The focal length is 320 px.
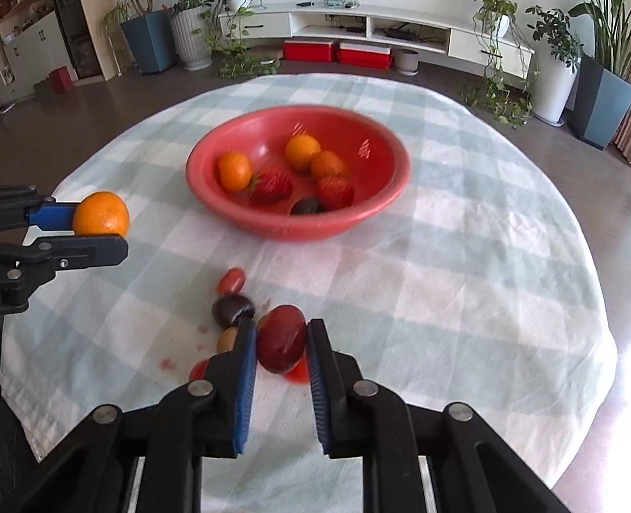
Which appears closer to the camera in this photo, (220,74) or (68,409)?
(68,409)

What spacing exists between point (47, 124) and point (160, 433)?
3.027 metres

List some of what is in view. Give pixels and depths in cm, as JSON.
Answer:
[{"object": "small red tomato", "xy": [281, 337], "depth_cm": 11.5}, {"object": "bowl", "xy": [392, 195], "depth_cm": 22.2}, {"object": "dark plum", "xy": [231, 307], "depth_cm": 20.9}, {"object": "small red fruit", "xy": [231, 280], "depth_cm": 23.2}, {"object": "orange", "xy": [101, 214], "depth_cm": 14.3}]

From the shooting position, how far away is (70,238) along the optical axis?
4.90 inches

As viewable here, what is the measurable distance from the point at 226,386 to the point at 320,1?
2.399 meters

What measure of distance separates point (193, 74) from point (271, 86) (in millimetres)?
1895

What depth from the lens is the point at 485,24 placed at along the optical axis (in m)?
1.210

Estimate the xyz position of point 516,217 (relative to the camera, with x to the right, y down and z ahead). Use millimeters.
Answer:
(222, -40, 293)

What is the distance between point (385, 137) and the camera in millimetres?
282

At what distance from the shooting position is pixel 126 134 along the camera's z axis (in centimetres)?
41.2

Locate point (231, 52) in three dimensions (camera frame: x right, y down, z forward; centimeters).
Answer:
(-55.1, -142.1, 181.0)

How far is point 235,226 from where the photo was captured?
0.285 m

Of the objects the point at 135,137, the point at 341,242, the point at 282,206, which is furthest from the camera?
the point at 135,137

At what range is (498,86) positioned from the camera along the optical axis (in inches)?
55.55

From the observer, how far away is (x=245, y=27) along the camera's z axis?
1.631 meters

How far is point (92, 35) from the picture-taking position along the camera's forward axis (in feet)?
5.903

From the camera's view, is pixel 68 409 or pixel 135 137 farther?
pixel 135 137
